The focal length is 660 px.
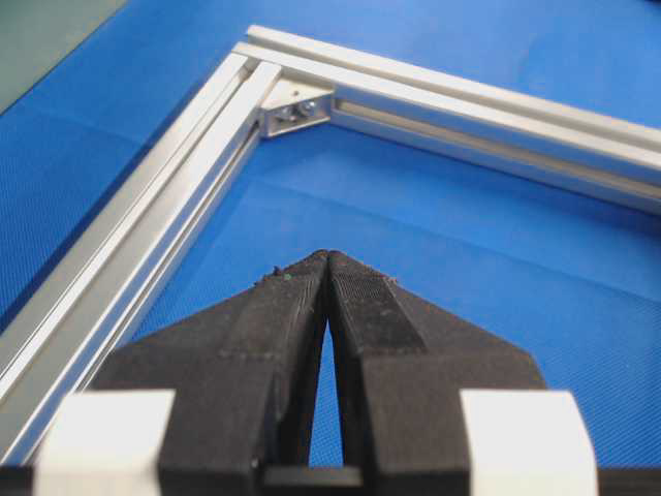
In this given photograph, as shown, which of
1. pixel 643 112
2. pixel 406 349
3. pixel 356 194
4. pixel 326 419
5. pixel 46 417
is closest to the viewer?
pixel 406 349

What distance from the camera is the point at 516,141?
322 millimetres

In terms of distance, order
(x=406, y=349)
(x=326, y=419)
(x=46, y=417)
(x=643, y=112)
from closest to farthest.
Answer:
1. (x=406, y=349)
2. (x=46, y=417)
3. (x=326, y=419)
4. (x=643, y=112)

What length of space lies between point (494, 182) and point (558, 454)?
0.280 metres

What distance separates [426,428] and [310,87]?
0.941ft

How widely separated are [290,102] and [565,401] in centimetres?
27.1

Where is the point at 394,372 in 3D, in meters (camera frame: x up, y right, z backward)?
(-0.014, 0.008, -0.073)

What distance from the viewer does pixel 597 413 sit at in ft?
0.826

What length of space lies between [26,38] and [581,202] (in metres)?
0.323

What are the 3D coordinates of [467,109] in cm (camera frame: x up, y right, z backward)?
(6.6, 7.3, -32.1)

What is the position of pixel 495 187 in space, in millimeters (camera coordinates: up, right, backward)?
(28, 88, -328)

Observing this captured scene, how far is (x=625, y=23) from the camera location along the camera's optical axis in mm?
443

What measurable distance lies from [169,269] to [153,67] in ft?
0.505

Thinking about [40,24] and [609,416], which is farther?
[40,24]

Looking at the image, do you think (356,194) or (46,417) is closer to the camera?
(46,417)

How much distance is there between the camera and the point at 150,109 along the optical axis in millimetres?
349

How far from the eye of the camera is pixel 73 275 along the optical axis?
0.237m

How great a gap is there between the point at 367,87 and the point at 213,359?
26.9cm

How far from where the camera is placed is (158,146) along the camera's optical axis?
0.945 ft

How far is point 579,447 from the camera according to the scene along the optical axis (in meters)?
0.064

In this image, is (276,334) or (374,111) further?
(374,111)

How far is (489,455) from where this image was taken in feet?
0.206

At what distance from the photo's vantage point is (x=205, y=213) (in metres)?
0.292
